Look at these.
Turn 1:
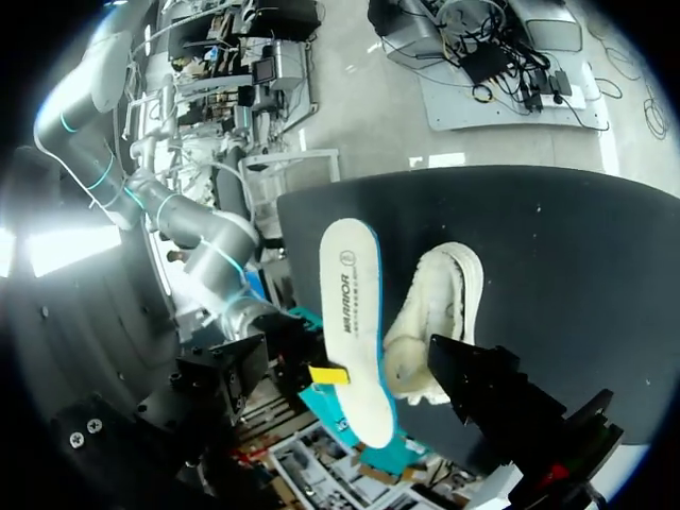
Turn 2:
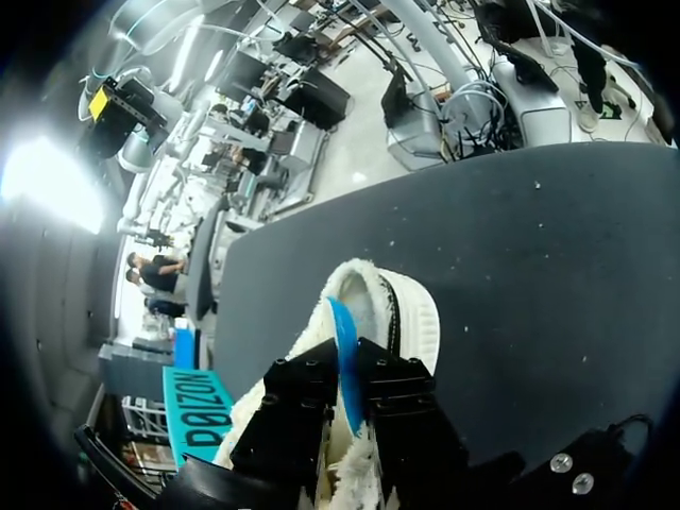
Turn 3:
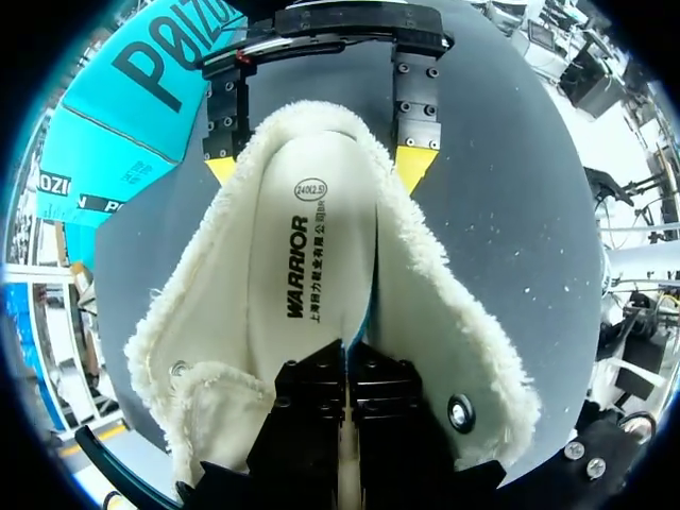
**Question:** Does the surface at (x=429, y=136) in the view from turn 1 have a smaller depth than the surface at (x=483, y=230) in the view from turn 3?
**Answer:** No

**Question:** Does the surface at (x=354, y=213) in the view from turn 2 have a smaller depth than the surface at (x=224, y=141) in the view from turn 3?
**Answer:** No

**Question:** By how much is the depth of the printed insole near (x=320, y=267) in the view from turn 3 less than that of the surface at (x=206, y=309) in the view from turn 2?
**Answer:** 93 centimeters

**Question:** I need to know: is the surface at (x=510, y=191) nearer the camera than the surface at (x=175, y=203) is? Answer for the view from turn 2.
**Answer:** Yes

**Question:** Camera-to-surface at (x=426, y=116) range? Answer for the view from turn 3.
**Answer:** 8 centimeters

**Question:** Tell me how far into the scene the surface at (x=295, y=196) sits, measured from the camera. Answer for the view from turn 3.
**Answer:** 10 centimeters

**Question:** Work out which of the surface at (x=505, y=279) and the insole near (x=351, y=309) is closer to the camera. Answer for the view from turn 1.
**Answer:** The insole near (x=351, y=309)

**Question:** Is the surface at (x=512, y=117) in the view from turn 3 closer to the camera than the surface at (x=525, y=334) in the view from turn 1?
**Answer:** Yes

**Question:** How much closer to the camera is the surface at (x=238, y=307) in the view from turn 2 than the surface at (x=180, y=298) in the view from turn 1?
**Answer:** 337 centimeters

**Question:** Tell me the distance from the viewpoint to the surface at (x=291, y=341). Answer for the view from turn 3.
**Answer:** 10 centimeters

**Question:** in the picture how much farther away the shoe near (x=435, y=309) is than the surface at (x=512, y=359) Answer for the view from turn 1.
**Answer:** 24 centimeters

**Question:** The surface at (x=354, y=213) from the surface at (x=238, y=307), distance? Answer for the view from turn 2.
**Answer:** 33 centimeters

